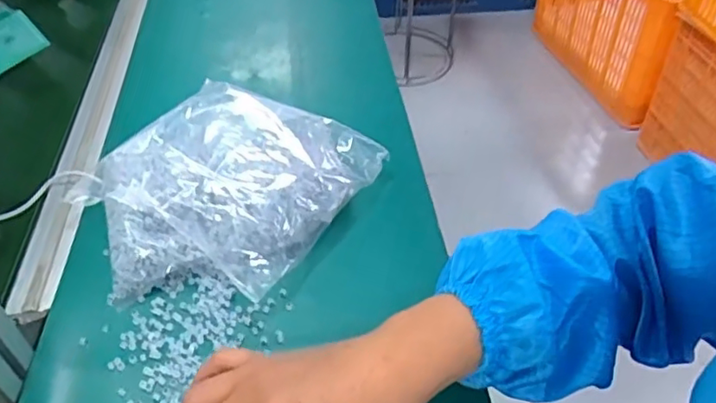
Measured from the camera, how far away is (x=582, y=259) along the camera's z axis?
1.154ft

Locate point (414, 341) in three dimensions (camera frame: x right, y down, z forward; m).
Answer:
(0.031, 0.077, 0.329)

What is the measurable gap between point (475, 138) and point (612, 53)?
541 mm

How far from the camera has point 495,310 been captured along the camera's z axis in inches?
13.21

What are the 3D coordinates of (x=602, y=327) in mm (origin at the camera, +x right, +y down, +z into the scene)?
(142, 73, 346)

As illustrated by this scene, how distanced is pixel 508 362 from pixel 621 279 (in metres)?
0.085

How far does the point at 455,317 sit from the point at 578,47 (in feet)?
5.810

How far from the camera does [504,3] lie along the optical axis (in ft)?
7.633

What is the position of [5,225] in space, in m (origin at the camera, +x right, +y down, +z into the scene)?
(-0.302, 0.020, 0.509)

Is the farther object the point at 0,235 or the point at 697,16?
the point at 697,16

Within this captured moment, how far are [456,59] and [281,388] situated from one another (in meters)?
1.888

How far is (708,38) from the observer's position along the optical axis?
1337 millimetres

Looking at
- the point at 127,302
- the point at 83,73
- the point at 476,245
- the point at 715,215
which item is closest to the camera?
the point at 715,215

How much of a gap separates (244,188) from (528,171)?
137.6 centimetres

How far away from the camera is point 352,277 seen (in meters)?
0.474

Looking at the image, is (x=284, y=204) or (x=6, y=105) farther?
(x=6, y=105)

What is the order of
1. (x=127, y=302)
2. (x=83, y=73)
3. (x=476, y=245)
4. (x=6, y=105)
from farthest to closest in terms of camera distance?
(x=83, y=73) > (x=6, y=105) > (x=127, y=302) > (x=476, y=245)

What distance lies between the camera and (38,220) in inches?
20.28

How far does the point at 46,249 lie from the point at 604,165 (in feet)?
5.305

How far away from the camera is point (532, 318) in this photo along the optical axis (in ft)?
1.087

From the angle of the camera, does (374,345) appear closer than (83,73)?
Yes

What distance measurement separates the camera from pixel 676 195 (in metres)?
0.346

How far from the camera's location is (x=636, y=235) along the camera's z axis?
364 mm
